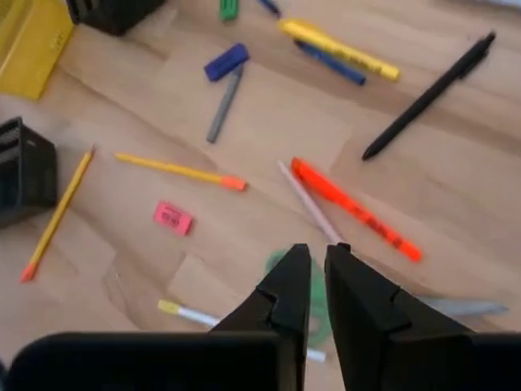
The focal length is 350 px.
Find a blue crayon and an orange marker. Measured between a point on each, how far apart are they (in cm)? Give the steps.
Blue crayon: at (322, 55), depth: about 33.7 cm
Orange marker: at (307, 174), depth: about 31.7 cm
Difference across the image: about 11.6 cm
Depth difference = 33.7 - 31.7 = 2.0 cm
Total distance = sqrt(difference across the image^2 + depth difference^2) = sqrt(11.6^2 + 2.0^2) = 11.8 cm
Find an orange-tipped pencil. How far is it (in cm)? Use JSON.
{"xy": [30, 270], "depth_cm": 42.1}
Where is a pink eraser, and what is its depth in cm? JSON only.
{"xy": [173, 217], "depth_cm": 36.1}
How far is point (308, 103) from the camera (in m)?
0.34
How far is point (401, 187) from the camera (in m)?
0.29
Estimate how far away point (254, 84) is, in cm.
36.4
